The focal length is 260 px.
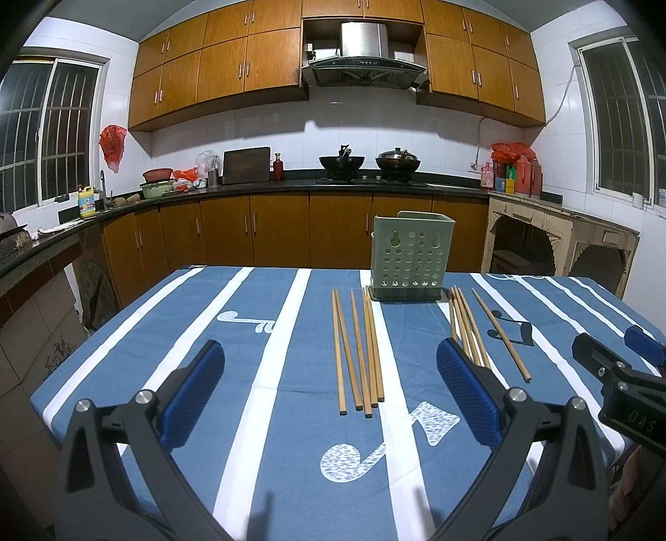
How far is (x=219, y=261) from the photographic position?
1672mm

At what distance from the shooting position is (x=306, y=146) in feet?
6.183

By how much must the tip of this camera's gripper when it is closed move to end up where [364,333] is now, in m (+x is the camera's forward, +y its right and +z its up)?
(0.215, 0.045, -0.050)

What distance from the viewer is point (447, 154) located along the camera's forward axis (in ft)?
6.001

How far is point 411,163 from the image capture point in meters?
1.561

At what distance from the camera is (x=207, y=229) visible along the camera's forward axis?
1.587 meters

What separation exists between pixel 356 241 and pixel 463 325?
1.267m

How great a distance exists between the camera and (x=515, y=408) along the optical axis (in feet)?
0.186

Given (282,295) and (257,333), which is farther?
(282,295)

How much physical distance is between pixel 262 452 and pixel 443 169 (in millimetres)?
2216

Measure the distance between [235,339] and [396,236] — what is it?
0.917 feet

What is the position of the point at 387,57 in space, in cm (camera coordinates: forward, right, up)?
(133.2, 40.0, 154.8)

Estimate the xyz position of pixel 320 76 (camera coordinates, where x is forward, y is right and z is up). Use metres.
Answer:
(1.476, -0.089, 1.431)

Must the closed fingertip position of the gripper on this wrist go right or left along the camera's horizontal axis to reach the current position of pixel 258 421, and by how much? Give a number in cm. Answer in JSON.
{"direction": "left", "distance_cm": 6.9}

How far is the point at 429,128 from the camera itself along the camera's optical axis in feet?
5.790

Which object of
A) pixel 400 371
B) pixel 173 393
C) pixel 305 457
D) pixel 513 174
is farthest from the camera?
pixel 513 174

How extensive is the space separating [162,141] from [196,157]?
50.3cm

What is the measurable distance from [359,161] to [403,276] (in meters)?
1.400

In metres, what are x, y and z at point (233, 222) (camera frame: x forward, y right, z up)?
(1.565, -0.648, 0.319)

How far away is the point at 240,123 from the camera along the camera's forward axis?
71.77 inches

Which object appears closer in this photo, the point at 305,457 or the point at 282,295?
the point at 305,457

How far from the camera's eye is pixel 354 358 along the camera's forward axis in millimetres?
295

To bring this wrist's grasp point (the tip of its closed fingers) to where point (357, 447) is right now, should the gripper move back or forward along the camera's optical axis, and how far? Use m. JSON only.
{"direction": "forward", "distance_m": 0.049}

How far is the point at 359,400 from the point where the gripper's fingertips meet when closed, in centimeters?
13.7

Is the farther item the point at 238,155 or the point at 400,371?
the point at 238,155

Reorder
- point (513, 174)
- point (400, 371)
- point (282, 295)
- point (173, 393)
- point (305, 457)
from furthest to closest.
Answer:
point (513, 174) → point (282, 295) → point (400, 371) → point (305, 457) → point (173, 393)

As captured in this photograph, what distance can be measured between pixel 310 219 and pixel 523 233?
1494 mm
